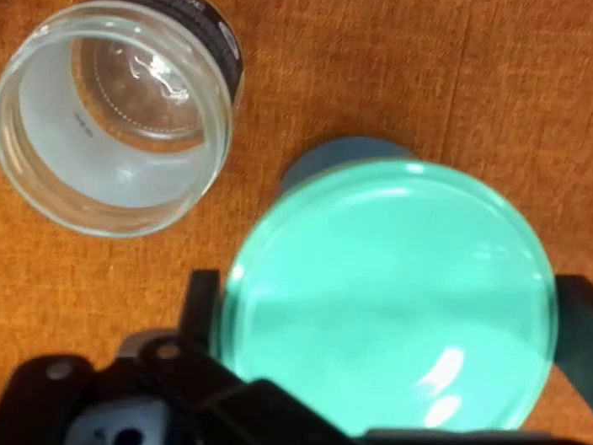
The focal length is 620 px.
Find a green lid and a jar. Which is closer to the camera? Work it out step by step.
Green lid: pixel (388, 308), depth ≈ 15.0 cm
Jar: pixel (119, 85), depth ≈ 28.6 cm
Depths: 15.0 < 28.6
Closer: green lid
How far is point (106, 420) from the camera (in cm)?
11.0
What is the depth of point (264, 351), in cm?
15.0
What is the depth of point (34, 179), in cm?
25.2
